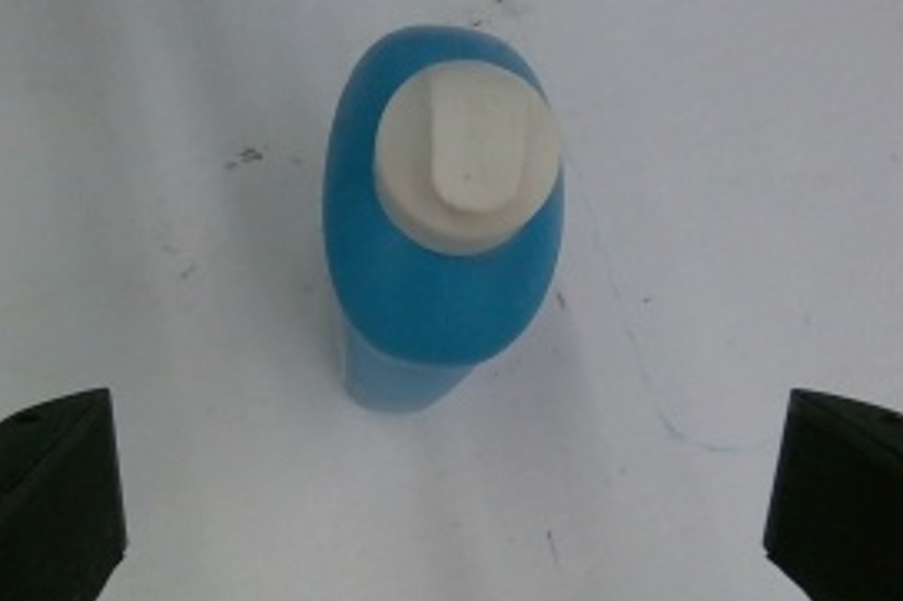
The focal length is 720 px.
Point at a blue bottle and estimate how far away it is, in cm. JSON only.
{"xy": [443, 177], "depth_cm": 11.4}
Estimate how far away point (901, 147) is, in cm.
33.2
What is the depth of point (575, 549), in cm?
30.6
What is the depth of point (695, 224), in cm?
32.3
